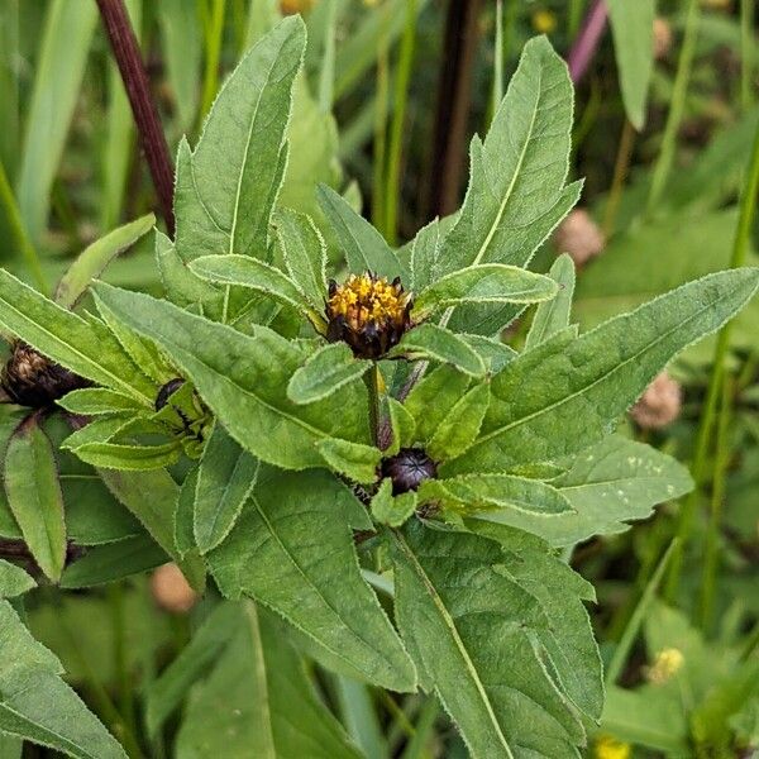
What would you say the width of the green leaf at (246,380) is? roughly 0.015 m
Depth of the green leaf at (246,380) from the viewer? roughly 0.250 m
Would you mind estimating how wide the flower disc florets at (368,314) is? roughly 0.012 m
From this vantage point, how far off is the flower disc florets at (368,314)? roughly 0.258 m
